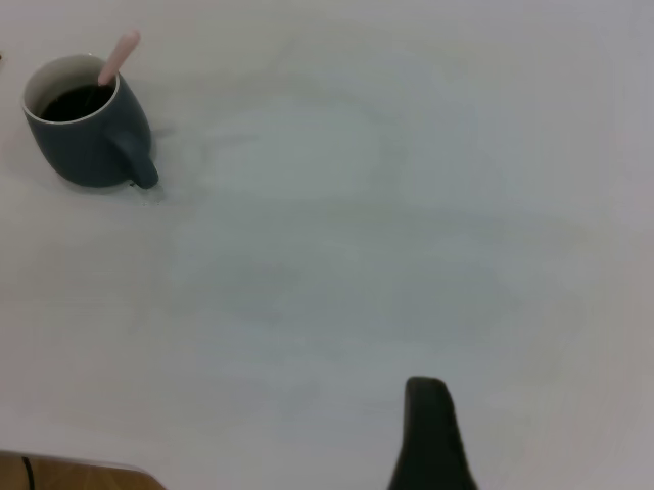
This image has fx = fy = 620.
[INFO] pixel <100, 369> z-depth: 0.50 m
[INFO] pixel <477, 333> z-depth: 0.52 m
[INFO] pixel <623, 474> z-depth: 0.47 m
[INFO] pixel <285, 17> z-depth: 0.71 m
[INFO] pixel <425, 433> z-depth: 0.10 m
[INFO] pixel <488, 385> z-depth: 0.50 m
